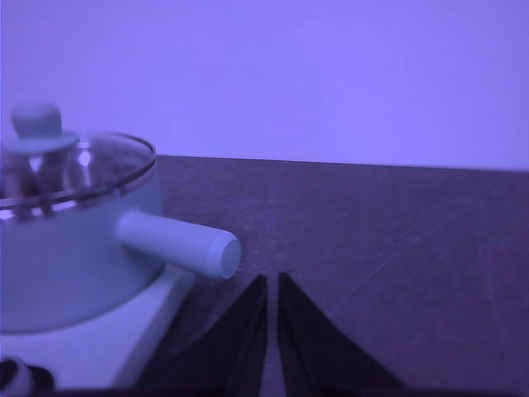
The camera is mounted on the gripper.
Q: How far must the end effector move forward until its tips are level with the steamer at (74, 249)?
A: 11cm
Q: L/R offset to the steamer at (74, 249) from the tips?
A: 12cm to the left
